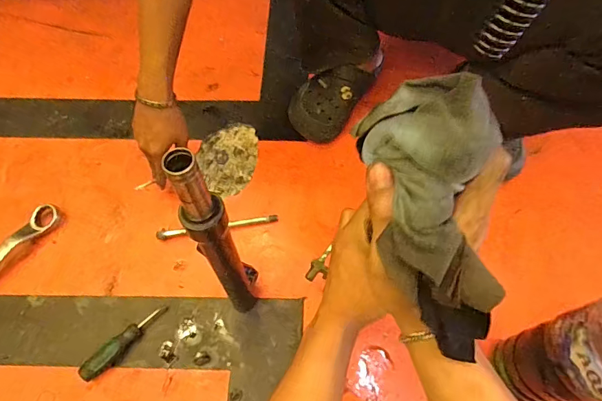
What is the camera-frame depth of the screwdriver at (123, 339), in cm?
57.0
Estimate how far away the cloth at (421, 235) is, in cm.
22.6
